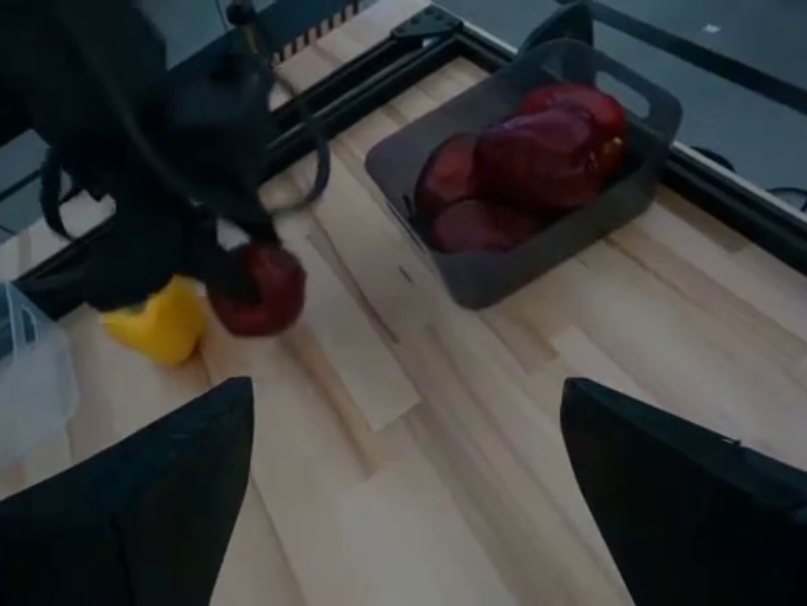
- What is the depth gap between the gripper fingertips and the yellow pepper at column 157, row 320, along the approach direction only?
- about 11.9 in
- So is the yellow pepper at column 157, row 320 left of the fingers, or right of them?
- left
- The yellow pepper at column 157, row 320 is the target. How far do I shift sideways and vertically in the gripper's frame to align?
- left by 6.8 in, then down by 4.1 in
